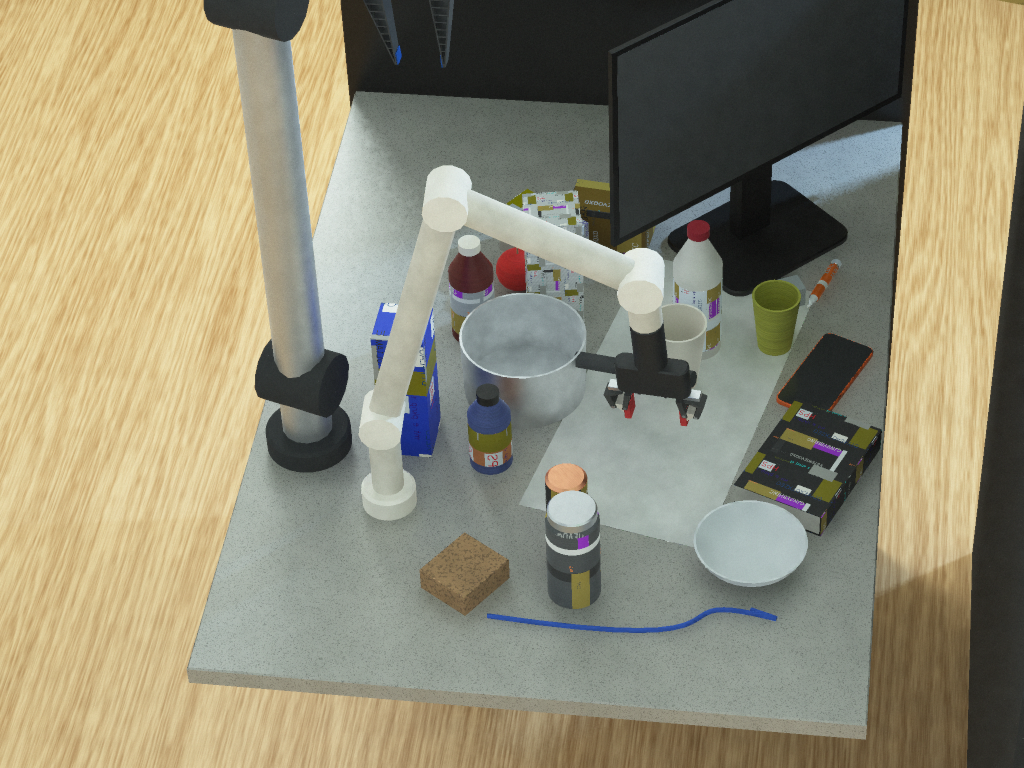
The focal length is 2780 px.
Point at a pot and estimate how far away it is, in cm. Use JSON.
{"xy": [530, 356], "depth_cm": 381.5}
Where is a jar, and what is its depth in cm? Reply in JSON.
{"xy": [573, 550], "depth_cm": 340.0}
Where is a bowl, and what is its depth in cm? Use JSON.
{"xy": [750, 543], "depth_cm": 354.6}
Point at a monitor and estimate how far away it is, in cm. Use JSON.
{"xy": [743, 118], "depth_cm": 380.1}
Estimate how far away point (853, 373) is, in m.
3.763
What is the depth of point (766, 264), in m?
3.929
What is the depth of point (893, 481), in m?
4.941
